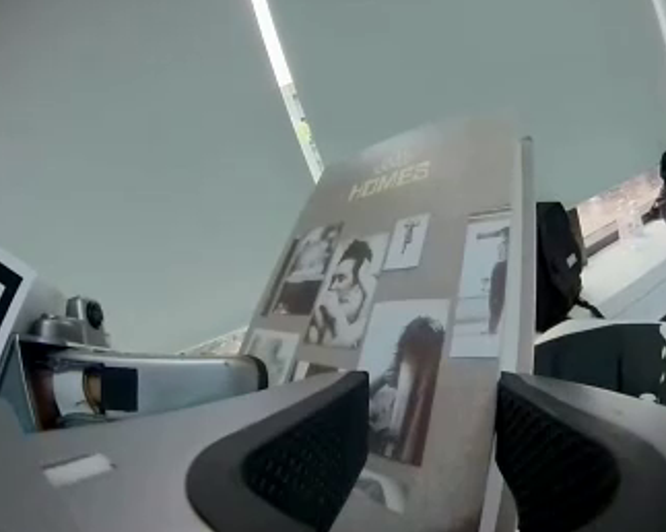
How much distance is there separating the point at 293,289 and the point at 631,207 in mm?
1505

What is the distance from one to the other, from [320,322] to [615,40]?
1560 mm

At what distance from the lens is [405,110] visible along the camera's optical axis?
0.869 metres

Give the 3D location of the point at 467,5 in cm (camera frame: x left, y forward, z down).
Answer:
(-39.1, 75.0, -86.5)

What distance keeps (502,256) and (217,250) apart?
1001mm

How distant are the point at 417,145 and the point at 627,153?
1394 mm

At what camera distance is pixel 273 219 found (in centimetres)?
98.2

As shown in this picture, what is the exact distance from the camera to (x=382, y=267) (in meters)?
0.141

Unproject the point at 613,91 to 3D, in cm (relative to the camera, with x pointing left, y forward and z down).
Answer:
(-108.2, 78.5, -68.6)

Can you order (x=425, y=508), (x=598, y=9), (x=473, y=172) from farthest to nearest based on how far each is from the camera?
(x=598, y=9)
(x=473, y=172)
(x=425, y=508)

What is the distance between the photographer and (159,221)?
99.2cm

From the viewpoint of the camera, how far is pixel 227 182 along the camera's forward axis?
95.4 centimetres

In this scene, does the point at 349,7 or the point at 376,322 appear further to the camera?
the point at 349,7

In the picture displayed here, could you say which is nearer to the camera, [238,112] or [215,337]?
[238,112]

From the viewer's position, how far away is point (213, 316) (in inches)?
42.23

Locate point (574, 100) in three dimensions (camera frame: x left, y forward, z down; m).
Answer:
(-0.860, 0.812, -0.608)

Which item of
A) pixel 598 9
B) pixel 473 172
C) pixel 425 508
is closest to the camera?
pixel 425 508

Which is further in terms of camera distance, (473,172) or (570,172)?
(570,172)

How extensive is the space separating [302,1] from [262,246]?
77.2 cm

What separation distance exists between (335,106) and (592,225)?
126.0cm

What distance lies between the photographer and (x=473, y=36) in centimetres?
78.1

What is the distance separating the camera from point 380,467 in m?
0.115

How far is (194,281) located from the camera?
104.1cm
